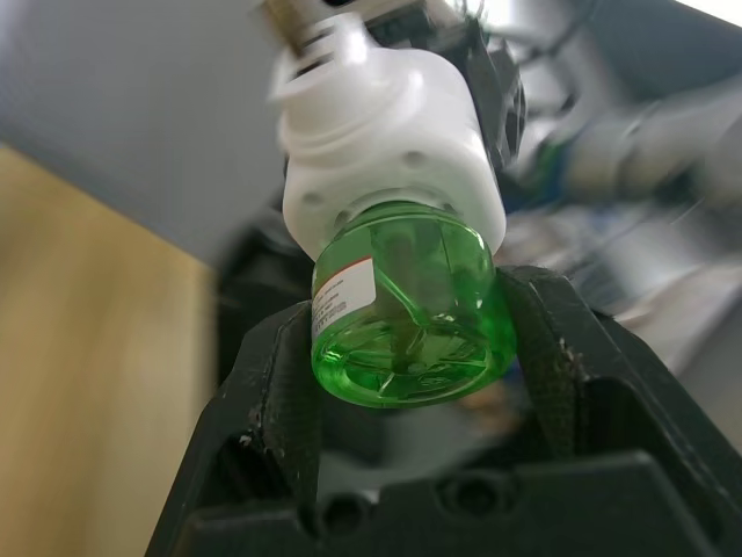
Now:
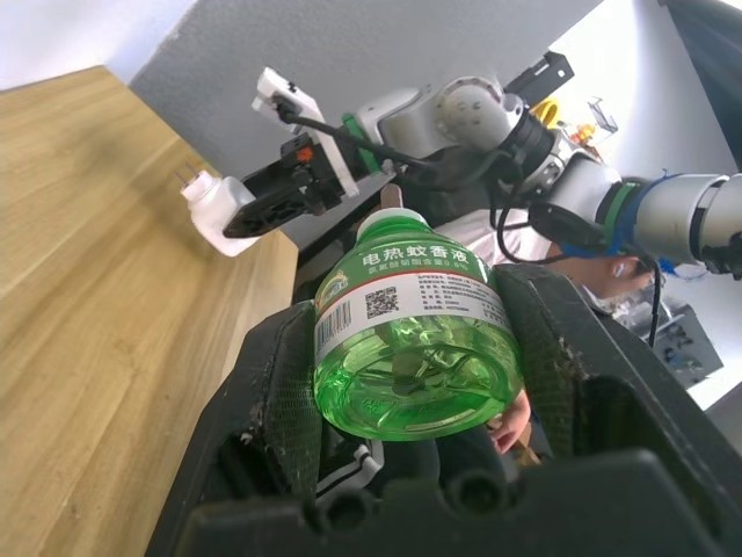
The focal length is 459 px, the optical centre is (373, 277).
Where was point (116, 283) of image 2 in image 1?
out of view
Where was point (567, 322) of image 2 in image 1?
on the gripper
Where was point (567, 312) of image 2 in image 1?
on the gripper
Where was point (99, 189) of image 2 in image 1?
out of view
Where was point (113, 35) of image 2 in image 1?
out of view
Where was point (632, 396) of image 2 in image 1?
on the gripper
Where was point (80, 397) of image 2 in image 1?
out of view
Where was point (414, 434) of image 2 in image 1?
on the gripper
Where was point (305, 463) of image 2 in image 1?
on the gripper
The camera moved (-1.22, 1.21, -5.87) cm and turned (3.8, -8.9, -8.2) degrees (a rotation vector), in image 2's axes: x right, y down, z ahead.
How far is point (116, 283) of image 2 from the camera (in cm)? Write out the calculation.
In image 1: out of view, so can't triangulate
Depth by eye ≈ 29.0 cm
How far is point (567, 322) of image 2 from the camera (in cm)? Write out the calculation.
In image 1: it moves with the camera, so can't triangulate
Depth by eye ≈ 7.2 cm
